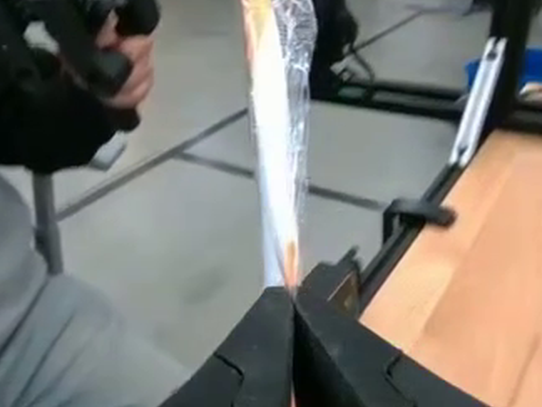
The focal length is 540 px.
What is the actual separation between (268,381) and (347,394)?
1.0 centimetres

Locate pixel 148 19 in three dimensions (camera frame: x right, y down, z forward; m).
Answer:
(-0.093, -0.137, 0.400)

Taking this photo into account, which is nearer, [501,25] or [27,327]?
[501,25]

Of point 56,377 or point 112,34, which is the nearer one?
point 112,34

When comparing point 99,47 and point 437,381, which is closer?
point 437,381

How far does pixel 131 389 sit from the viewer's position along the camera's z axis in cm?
67.2

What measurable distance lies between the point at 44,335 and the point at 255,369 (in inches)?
27.18

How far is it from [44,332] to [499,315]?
1.784 ft

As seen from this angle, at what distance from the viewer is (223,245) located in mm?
1992

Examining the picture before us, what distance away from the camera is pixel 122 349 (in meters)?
0.712

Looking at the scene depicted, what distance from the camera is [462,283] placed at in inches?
17.16

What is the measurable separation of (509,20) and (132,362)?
61.5 centimetres

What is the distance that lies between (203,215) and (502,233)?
1748mm

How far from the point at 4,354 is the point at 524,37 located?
72.1 centimetres

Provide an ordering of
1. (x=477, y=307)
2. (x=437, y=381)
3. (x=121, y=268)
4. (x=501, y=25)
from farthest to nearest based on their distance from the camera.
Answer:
(x=121, y=268) > (x=501, y=25) > (x=477, y=307) > (x=437, y=381)

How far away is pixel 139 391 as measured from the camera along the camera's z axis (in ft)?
2.216

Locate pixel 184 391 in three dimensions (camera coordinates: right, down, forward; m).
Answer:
(-0.010, 0.022, 0.063)

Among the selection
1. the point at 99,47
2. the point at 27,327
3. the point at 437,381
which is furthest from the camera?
the point at 27,327

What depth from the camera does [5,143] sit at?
60.4 centimetres

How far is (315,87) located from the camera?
793 mm

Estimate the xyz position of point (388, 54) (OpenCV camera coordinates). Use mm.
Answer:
(759, -970, 3601)

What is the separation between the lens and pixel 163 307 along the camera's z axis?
1705mm

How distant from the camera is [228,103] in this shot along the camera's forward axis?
3.252 metres
